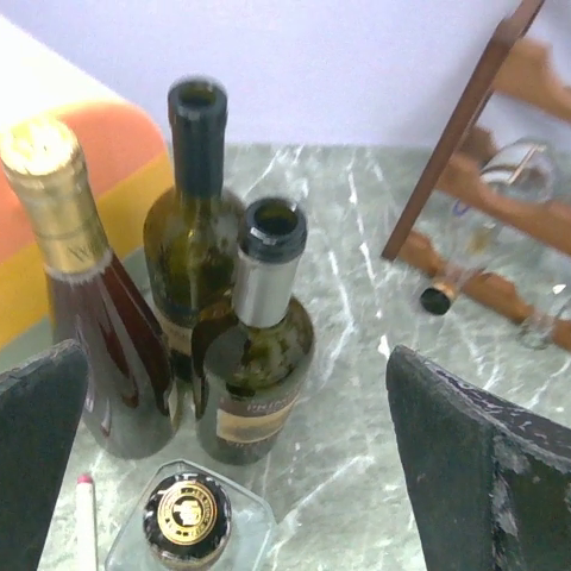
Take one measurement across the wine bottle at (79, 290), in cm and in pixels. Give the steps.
True size ≈ 4.0 cm
Opposite edges: (49, 302), (128, 273)
Size in the image = √((128 − 49)² + (302 − 273)²) = 84 px
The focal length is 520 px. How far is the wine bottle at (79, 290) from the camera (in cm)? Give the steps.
Depth = focal length × true size / size in the image = 520 × 4.0 / 84 = 24.8 cm
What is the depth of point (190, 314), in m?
0.355
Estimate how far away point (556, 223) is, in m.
0.429
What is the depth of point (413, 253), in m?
0.549
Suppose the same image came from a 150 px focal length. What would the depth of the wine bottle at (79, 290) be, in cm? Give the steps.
Depth = focal length × true size / size in the image = 150 × 4.0 / 84 = 7.1 cm
